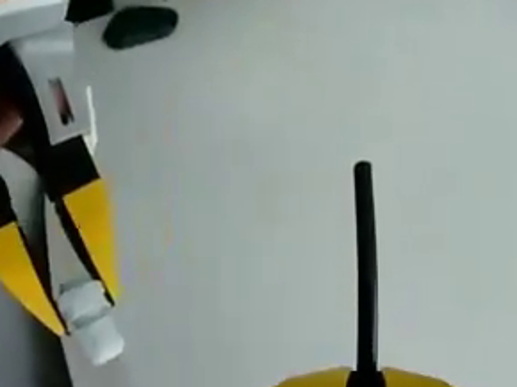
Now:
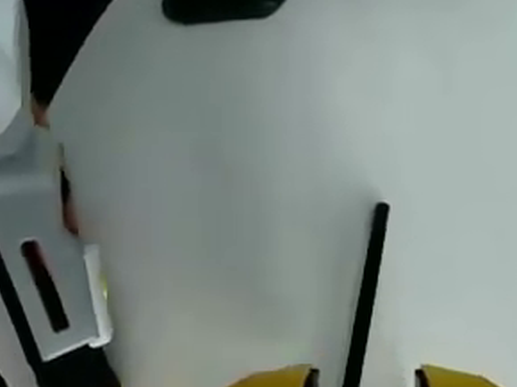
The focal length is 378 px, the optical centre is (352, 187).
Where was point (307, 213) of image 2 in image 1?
[218, 114]
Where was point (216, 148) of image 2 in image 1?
[166, 101]
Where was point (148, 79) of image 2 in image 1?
[113, 80]
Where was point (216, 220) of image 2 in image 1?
[177, 127]
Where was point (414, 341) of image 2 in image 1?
[279, 148]
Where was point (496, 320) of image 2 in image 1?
[316, 135]
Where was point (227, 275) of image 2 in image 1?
[190, 145]
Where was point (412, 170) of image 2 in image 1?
[263, 88]
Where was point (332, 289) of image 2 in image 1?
[238, 138]
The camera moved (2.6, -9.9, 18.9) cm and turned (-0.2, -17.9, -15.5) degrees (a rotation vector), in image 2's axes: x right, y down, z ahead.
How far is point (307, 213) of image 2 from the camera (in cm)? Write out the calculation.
In image 1: (218, 114)
Lens distortion: too large to triangulate
Depth ≈ 16.8 cm
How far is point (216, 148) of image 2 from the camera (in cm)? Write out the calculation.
In image 1: (166, 101)
Lens distortion: too large to triangulate
Depth ≈ 18.3 cm
